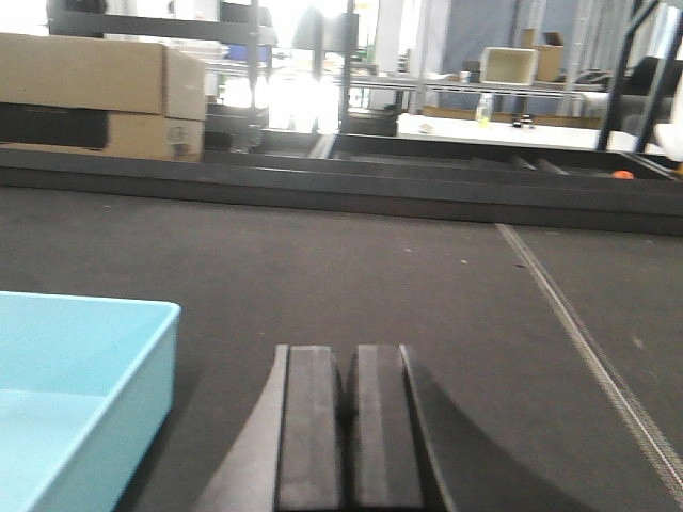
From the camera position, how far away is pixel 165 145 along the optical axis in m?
1.080

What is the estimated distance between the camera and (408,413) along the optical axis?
3.56 inches

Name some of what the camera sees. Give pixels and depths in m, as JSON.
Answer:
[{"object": "blue bin", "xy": [75, 395], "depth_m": 0.502}]

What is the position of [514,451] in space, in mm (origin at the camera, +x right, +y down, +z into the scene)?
(153, 188, 468)

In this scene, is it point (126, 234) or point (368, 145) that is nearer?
point (126, 234)

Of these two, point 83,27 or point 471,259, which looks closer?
point 471,259

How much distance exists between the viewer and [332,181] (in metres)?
1.042

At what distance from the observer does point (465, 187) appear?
3.340 ft

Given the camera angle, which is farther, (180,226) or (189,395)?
(180,226)

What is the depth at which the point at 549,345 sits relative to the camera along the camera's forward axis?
0.641 meters

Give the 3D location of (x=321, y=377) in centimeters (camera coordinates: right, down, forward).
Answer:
(-0.4, 2.6, 9.8)

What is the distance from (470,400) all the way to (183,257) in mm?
488

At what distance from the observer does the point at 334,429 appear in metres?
0.086

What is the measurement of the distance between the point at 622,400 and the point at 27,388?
59.0 cm

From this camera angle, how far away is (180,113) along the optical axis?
1133 mm

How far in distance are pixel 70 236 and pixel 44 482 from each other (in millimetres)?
685

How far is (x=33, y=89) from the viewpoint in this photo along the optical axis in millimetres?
1046

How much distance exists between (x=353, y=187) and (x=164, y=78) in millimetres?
425
